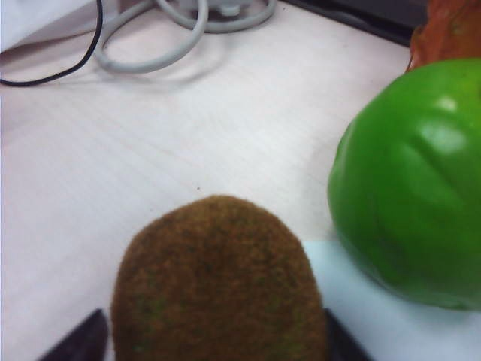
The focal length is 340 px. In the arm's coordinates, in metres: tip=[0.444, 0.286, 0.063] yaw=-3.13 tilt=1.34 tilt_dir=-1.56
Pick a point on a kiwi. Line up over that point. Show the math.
Kiwi: at (216, 283)
Where the gripper would land: (212, 312)
Gap right in the image: about 0.002 m
Gap up in the image: about -0.001 m
Image right, in the arm's axes = (cos(yaw), sin(yaw)) = (cos(-3.13), sin(-3.13)) = (-1.000, -0.012)
Image up, in the arm's axes = (-sin(yaw), cos(yaw)) = (0.012, -1.000)
Move = gap right * image right + gap up * image up = 0.002 * (-1.000, -0.012) + (-0.001) * (0.012, -1.000) = (-0.002, 0.001) m
New position = tip + move = (0.444, 0.286) + (-0.002, 0.001) = (0.442, 0.287) m
Distance to move = sqrt((-0.002)^2 + 0.001^2) = 0.002 m
Lined up to begin with (within 0.02 m)? 0.002 < 0.02, so yes
